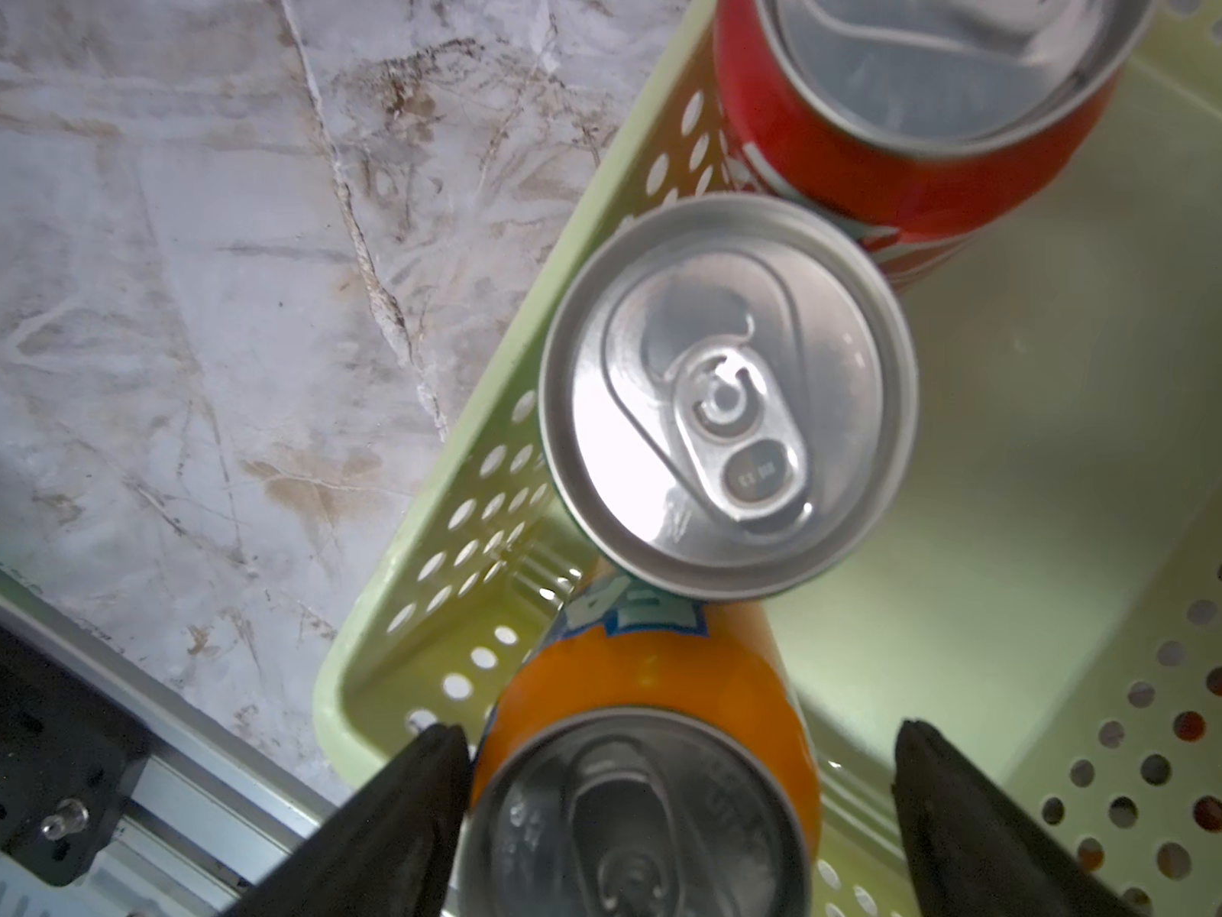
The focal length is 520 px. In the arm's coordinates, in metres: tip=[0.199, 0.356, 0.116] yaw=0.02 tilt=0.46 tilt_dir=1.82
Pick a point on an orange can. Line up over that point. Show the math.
Orange can: at (644, 769)
Where the gripper would land: (685, 749)
Error right in the picture ≈ -0.005 m
Error up in the picture ≈ 0.008 m, after correcting for the viewing angle (in raw pixels, the point is below the landing spot)
Picture right, in the arm's axes = (cos(yaw), sin(yaw)) = (cos(0.02), sin(0.02)) = (1.000, 0.020)
Picture up, in the arm's axes = (-sin(yaw), cos(yaw)) = (-0.020, 1.000)
Move = error right * picture right + error up * picture up = -0.005 * (1.000, 0.020) + 0.008 * (-0.020, 1.000) = (-0.005, 0.008) m
Target = tip + move = (0.199, 0.356) + (-0.005, 0.008) = (0.194, 0.364) m
Distance to move = sqrt((-0.005)^2 + 0.008^2) = 0.009 m
Lined up already (within 0.02 m)? 0.009 < 0.02, so yes
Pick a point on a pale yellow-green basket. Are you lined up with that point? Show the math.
Pale yellow-green basket: at (1143, 558)
Where the gripper would land: (685, 749)
Error right in the picture ≈ 0.147 m
Error up in the picture ≈ 0.017 m
Picture right, in the arm's axes = (cos(yaw), sin(yaw)) = (cos(0.02), sin(0.02)) = (1.000, 0.020)
Picture up, in the arm's axes = (-sin(yaw), cos(yaw)) = (-0.020, 1.000)
Move = error right * picture right + error up * picture up = 0.147 * (1.000, 0.020) + 0.017 * (-0.020, 1.000) = (0.147, 0.020) m
Target = tip + move = (0.199, 0.356) + (0.147, 0.020) = (0.346, 0.376) m
Distance to move = sqrt(0.147^2 + 0.020^2) = 0.148 m
Lined up (within 0.02 m)? 0.148 >= 0.02, so no
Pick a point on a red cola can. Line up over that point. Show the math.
Red cola can: at (903, 112)
Where the gripper would land: (685, 749)
Error right in the picture ≈ 0.032 m
Error up in the picture ≈ 0.095 m
Picture right, in the arm's axes = (cos(yaw), sin(yaw)) = (cos(0.02), sin(0.02)) = (1.000, 0.020)
Picture up, in the arm's axes = (-sin(yaw), cos(yaw)) = (-0.020, 1.000)
Move = error right * picture right + error up * picture up = 0.032 * (1.000, 0.020) + 0.095 * (-0.020, 1.000) = (0.030, 0.096) m
Target = tip + move = (0.199, 0.356) + (0.030, 0.096) = (0.229, 0.452) m
Distance to move = sqrt(0.030^2 + 0.096^2) = 0.101 m
Lined up already (within 0.02 m)? 0.101 >= 0.02, so no
